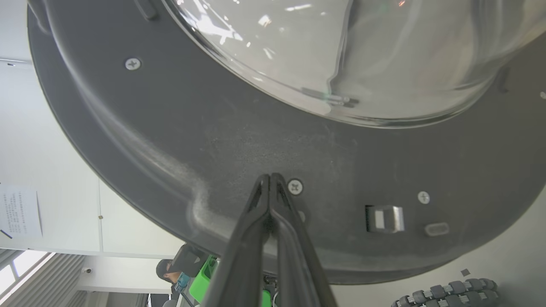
Prompt: Depth-wise, the surface at (x=203, y=201) or the surface at (x=435, y=143): which comes first?
A: the surface at (x=435, y=143)
B: the surface at (x=203, y=201)
Response: B

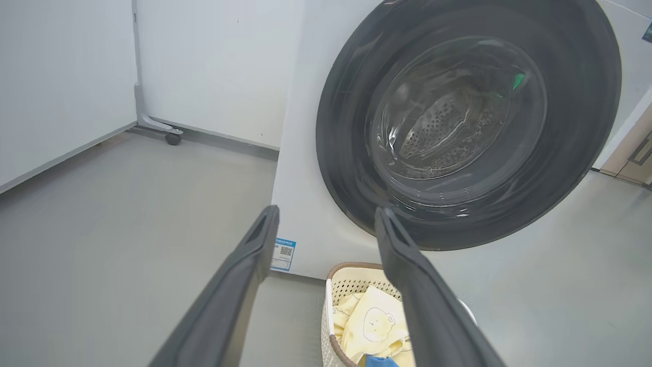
Prompt: Depth-wise, the surface at (x=598, y=267) or the surface at (x=288, y=256): which comes first?
A: the surface at (x=288, y=256)
B: the surface at (x=598, y=267)
Response: A

